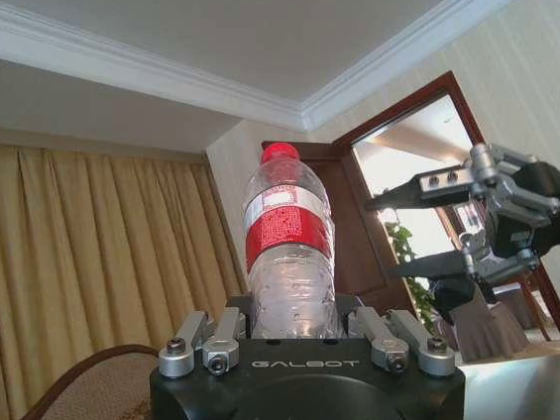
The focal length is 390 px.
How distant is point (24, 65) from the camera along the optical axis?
1.59m

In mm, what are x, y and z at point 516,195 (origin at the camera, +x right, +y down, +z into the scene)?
(132, -8, 219)

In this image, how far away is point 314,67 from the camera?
2.67 meters

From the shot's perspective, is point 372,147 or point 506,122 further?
point 372,147

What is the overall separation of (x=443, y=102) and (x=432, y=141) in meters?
0.25

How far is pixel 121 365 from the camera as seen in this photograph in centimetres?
162.9

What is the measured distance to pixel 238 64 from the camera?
7.905 ft

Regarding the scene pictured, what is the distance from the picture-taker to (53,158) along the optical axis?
237.9 cm

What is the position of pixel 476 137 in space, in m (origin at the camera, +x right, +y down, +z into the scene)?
(1.144, -0.425, 2.287)

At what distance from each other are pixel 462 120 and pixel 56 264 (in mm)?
2503

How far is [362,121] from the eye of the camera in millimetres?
2804

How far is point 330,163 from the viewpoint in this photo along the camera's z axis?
8.855 feet

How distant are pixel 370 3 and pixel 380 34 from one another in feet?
1.11

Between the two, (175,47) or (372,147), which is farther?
(372,147)

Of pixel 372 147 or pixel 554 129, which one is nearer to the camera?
pixel 554 129

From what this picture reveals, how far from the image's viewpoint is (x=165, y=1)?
1.77m

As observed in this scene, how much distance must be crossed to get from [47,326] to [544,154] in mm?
2796

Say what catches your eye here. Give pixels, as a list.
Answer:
- bottle [290,260]
